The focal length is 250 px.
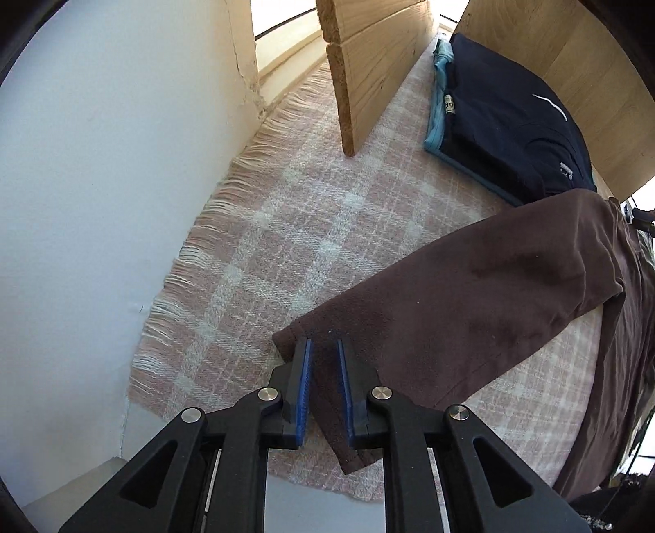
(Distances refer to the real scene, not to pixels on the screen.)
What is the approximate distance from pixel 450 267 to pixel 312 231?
9.1 centimetres

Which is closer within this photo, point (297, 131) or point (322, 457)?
point (322, 457)

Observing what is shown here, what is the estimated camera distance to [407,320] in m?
0.139

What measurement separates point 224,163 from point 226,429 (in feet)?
0.520

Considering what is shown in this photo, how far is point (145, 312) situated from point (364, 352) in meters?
0.137

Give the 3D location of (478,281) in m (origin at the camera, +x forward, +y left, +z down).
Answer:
(0.149, -0.104, 0.003)

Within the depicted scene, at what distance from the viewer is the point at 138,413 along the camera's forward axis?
4.75 inches

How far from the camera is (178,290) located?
0.141m

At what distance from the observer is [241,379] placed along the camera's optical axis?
13.5cm

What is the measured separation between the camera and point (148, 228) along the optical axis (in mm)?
112

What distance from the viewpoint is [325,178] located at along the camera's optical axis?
0.166m

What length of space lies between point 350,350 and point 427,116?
22.4 cm

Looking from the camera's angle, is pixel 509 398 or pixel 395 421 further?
pixel 509 398

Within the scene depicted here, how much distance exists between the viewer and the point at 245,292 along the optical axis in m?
0.146

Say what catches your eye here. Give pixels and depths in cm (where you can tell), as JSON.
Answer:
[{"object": "pink plaid blanket", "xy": [286, 229], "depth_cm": 15.5}, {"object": "white wall", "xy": [102, 184]}, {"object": "light blue garment", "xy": [438, 107], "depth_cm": 17.9}, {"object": "brown long-sleeved garment", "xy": [470, 287], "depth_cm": 14.8}]

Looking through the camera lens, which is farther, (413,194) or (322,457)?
(413,194)

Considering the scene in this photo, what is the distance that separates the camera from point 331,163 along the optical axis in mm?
169

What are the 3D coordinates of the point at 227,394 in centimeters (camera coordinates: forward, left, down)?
(13.2, 5.8, 7.1)
